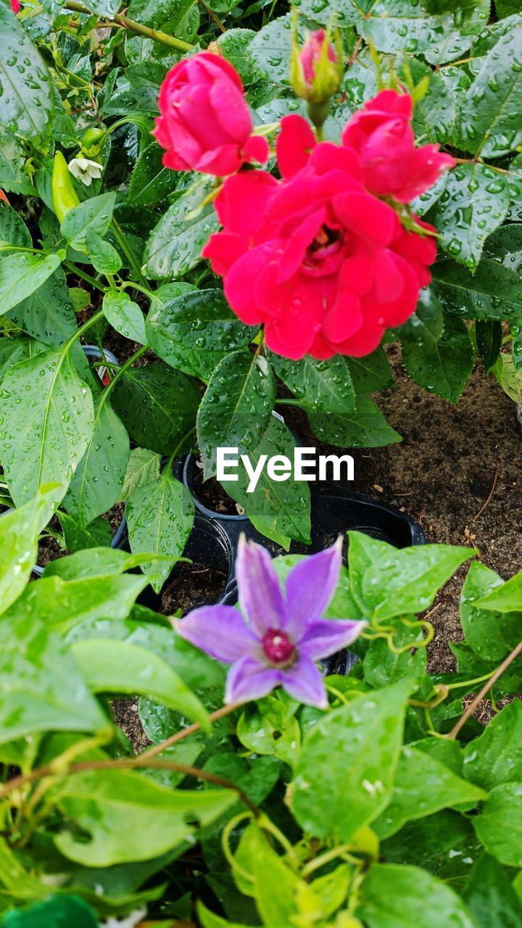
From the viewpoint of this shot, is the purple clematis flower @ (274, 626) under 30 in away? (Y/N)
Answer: Y.
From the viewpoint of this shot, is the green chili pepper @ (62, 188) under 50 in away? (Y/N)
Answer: Y.
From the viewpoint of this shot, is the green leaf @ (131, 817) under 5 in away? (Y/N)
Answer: N.
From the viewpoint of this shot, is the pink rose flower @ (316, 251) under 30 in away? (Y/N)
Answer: Y.
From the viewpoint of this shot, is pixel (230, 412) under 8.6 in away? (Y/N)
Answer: N.
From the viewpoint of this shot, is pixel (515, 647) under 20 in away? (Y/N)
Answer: Y.
